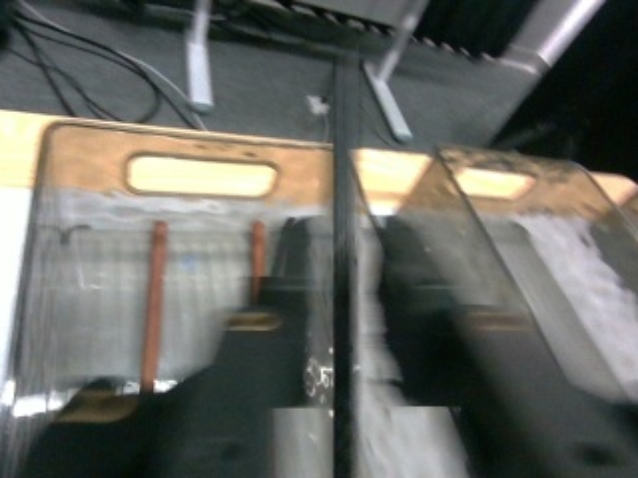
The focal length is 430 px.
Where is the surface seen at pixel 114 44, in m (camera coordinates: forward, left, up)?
(1.393, 0.675, 0.643)

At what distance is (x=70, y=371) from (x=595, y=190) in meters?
0.38

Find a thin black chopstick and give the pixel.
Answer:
[341,247]

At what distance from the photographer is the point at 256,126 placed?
53.12 inches

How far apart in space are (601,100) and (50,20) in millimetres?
1731

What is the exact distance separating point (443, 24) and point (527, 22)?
537 mm

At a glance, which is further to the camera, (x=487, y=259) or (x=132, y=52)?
(x=132, y=52)

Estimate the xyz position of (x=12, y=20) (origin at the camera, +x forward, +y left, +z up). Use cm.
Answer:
(127.5, 93.5, 66.8)

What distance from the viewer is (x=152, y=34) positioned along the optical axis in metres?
1.50

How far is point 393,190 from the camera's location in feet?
1.30

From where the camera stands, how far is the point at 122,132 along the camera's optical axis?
205 millimetres

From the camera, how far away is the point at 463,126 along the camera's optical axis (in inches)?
71.45

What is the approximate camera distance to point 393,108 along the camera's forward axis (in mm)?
1641

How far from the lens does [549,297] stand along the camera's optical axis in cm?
36.1

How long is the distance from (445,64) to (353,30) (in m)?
0.49

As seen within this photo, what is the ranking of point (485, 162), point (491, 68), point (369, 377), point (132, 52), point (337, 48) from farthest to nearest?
point (491, 68)
point (337, 48)
point (132, 52)
point (485, 162)
point (369, 377)

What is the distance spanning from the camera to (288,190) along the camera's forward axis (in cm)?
26.9

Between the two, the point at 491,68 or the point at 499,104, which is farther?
the point at 491,68
